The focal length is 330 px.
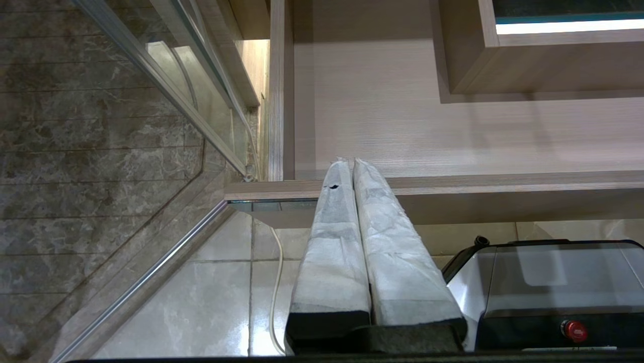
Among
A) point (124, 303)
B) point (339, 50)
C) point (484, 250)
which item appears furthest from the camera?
point (124, 303)

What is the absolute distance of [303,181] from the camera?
0.886 feet

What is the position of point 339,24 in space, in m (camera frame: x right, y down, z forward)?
(0.028, -0.247, 0.505)

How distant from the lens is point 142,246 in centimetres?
63.5

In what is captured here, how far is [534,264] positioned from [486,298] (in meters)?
0.081

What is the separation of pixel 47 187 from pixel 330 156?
1.985ft

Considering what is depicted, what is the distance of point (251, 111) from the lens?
2.220 feet

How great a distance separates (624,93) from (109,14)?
66.1 centimetres

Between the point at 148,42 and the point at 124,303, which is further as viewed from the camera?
the point at 124,303

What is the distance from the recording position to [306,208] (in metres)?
0.291

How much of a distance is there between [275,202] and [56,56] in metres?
0.799

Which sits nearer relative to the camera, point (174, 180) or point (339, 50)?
point (339, 50)

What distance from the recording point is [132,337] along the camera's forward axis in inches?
23.91

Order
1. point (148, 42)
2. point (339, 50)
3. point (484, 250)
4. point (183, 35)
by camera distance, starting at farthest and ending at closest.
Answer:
point (339, 50) → point (484, 250) → point (183, 35) → point (148, 42)

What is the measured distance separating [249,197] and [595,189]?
282mm

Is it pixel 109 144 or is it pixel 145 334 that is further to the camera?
pixel 109 144

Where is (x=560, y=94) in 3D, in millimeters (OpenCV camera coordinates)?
(355, -134, 484)

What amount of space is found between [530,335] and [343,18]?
0.514 metres

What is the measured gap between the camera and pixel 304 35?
0.503m

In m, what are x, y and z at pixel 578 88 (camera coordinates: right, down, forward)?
(0.376, -0.141, 0.476)

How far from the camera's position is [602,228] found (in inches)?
25.71

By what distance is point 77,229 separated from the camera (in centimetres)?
64.4

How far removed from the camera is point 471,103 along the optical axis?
48.0 centimetres
